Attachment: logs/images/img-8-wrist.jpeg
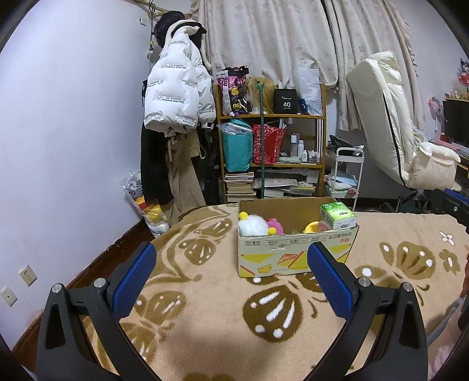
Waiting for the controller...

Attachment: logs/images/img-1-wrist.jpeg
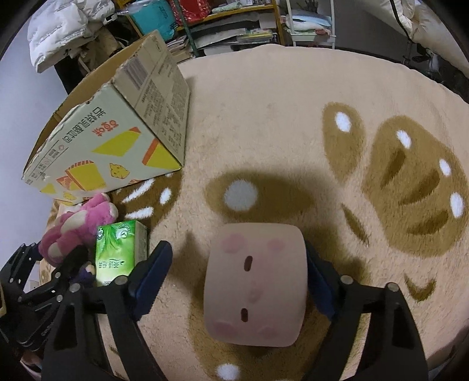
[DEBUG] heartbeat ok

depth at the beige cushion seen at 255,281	0.077 m
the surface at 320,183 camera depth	0.134 m
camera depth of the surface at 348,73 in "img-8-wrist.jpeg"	0.905 m
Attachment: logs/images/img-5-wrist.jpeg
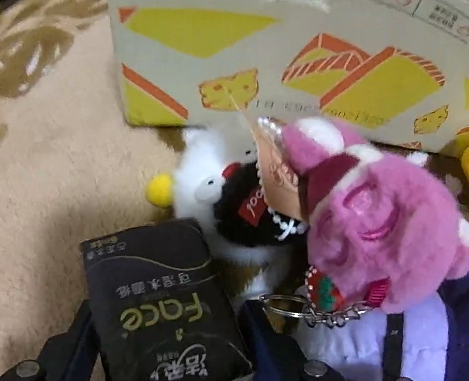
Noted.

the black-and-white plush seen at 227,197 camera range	0.117 m
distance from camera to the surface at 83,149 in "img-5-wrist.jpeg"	0.156 m
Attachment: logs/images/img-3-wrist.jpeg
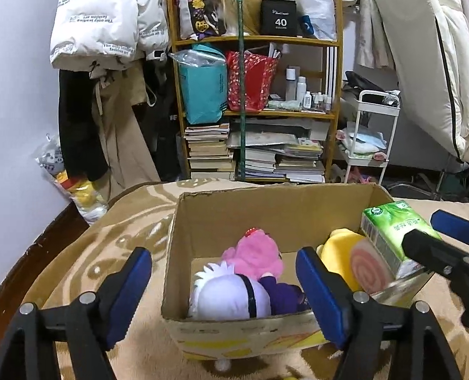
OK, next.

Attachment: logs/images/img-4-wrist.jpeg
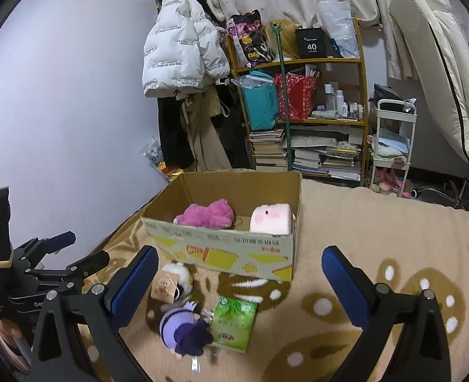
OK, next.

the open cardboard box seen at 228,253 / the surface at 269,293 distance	0.091 m
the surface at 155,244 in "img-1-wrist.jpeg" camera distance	0.153 m
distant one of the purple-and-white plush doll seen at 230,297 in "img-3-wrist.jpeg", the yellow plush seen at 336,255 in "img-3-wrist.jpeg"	the yellow plush
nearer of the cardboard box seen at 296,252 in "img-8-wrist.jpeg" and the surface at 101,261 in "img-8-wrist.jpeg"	the cardboard box seen at 296,252 in "img-8-wrist.jpeg"
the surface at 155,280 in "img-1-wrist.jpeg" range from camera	0.081 m
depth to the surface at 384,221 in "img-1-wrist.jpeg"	0.107 m
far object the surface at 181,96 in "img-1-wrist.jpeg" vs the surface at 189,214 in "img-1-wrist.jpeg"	the surface at 181,96 in "img-1-wrist.jpeg"
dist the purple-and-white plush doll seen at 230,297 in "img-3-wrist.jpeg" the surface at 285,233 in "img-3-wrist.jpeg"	0.134 m
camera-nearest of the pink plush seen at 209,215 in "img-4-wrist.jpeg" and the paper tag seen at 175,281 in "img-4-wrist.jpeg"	the paper tag
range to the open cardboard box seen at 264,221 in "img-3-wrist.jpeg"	0.271 m
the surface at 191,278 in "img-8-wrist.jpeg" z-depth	0.353 m
